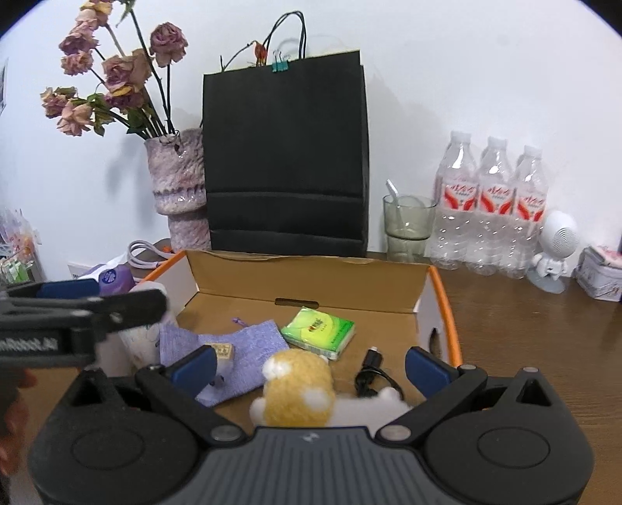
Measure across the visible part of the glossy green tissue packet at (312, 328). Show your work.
True span: about 6.7 cm
Opposite edges: (290, 320), (348, 343)
Apparent span = sqrt((348 - 290)^2 + (343 - 320)^2) = 62 px
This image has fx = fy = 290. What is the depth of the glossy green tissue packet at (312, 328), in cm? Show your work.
Depth = focal length * true span / apparent span = 290 * 6.7 / 62 = 31.3 cm
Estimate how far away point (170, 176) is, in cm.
42.8
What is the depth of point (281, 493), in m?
0.04
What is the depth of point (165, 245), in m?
0.59
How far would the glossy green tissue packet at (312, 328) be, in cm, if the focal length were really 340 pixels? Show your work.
Depth = focal length * true span / apparent span = 340 * 6.7 / 62 = 36.7 cm
